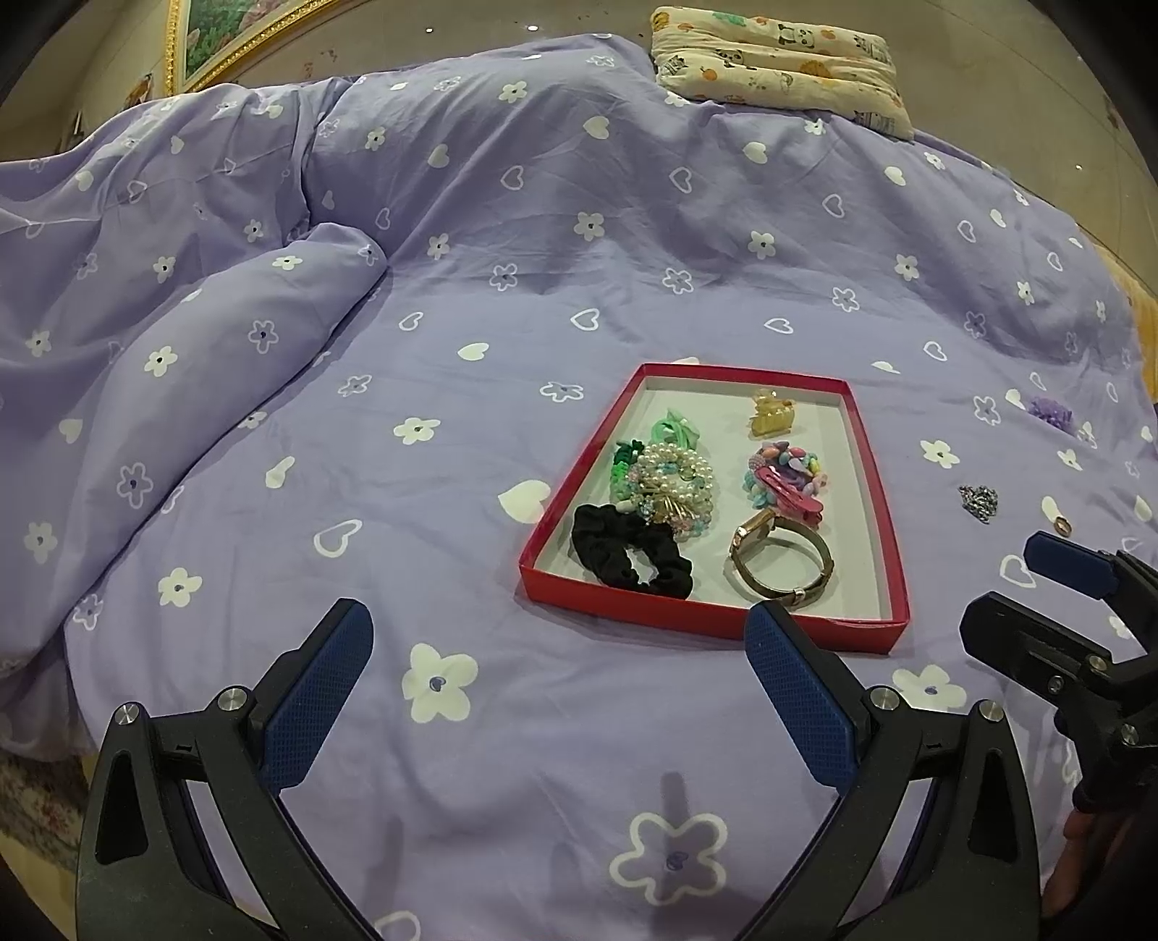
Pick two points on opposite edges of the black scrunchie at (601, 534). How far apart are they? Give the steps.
Real size ≈ 7.2 cm
Edges: (572, 537), (690, 561)
Apparent size = sqrt((690 - 572)^2 + (561 - 537)^2) = 120 px
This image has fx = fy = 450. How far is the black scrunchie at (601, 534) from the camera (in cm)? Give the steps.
Distance = focal length * real size / apparent size = 450 * 7.2 / 120 = 27.0 cm
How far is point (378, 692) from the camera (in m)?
0.197
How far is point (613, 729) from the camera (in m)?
0.172
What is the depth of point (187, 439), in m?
0.358
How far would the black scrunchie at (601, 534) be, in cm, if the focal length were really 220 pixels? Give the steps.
Distance = focal length * real size / apparent size = 220 * 7.2 / 120 = 13.2 cm
